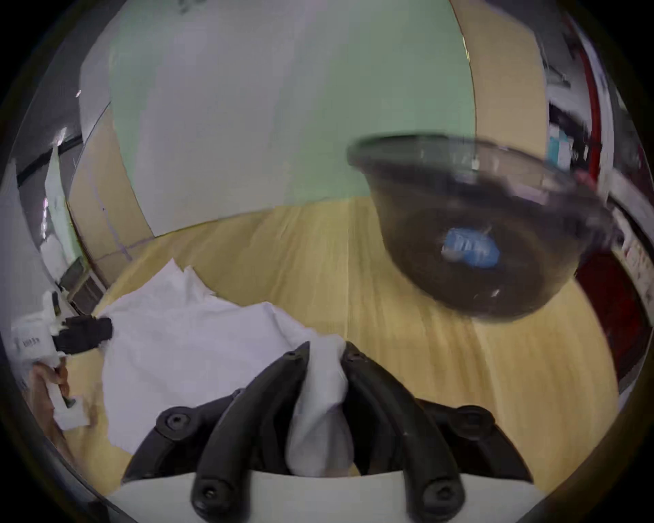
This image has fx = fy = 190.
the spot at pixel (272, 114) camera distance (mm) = 351
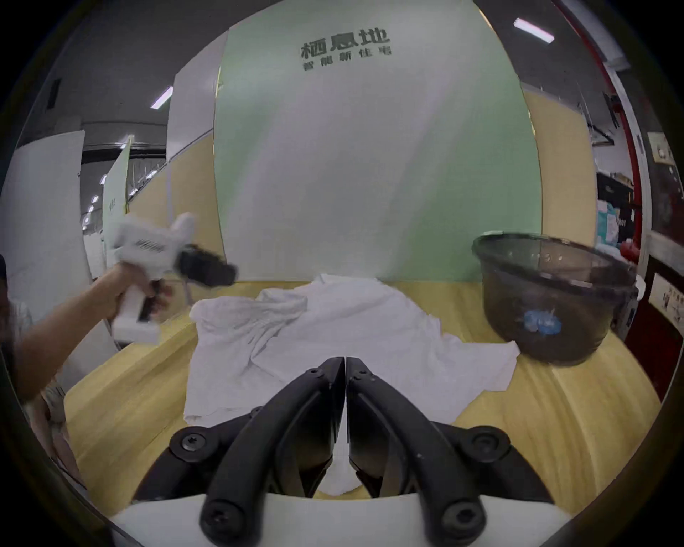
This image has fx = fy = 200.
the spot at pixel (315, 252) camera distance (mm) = 628
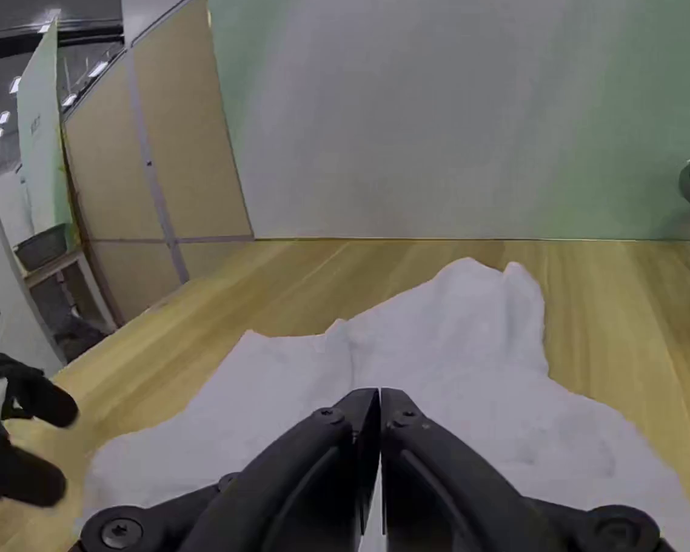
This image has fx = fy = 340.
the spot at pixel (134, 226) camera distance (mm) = 1171
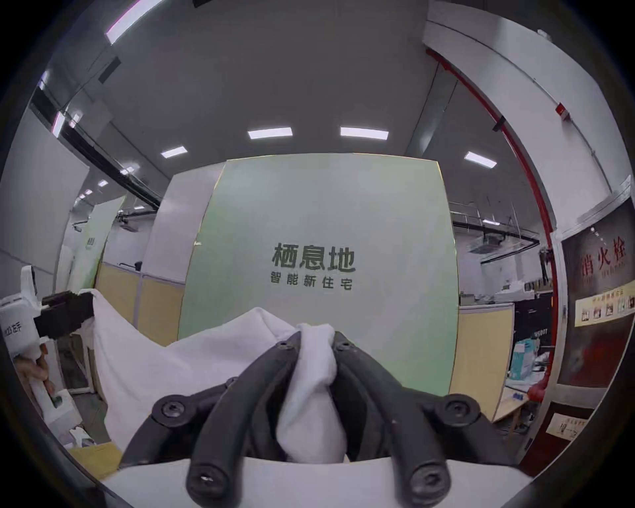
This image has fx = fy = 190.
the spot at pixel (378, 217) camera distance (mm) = 704
